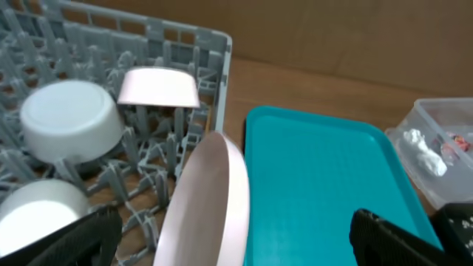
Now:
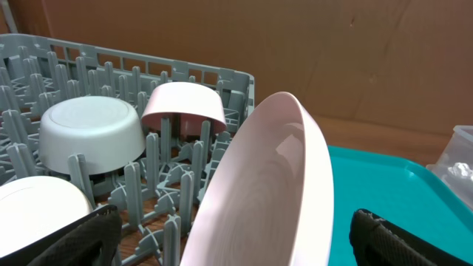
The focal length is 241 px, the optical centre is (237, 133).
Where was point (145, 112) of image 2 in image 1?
[119, 101]
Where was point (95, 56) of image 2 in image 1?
[59, 11]
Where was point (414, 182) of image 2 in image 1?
[372, 147]
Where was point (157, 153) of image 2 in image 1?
[134, 142]
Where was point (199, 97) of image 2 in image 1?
[170, 86]
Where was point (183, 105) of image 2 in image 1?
[155, 96]
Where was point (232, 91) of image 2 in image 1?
[210, 52]
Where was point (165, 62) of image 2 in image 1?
[137, 20]
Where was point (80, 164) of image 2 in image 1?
[65, 164]
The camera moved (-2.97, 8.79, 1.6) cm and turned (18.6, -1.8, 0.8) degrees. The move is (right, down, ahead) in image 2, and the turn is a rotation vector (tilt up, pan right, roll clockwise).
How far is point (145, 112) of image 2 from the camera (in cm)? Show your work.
Match in image 1: (119, 101)
Lens distortion: small
Corrected for the turn = (119, 101) rotated by (-18.6, 1.8, -0.8) degrees = (127, 182)
Disparity in y = 182 - 112 = 70 px
Pixels from centre = 182 - 133 = 49 px
Depth = (focal length · move down - pixels from centre · move ahead) / disparity = (241 · 8.79 - 49 · 1.6) / 70 = (2118.39 - 78.4) / 70 = 2039.99 / 70 = 29.1 cm
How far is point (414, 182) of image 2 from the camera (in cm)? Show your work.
Match in image 1: (372, 147)
Lens distortion: small
Corrected for the turn = (372, 147) rotated by (-18.6, 1.8, -0.8) degrees = (394, 229)
Disparity in y = 229 - 182 = 47 px
Pixels from centre = 229 - 133 = 96 px
Depth = (focal length · move down - pixels from centre · move ahead) / disparity = (241 · 8.79 - 96 · 1.6) / 47 = (2118.39 - 153.6) / 47 = 1964.79 / 47 = 41.8 cm
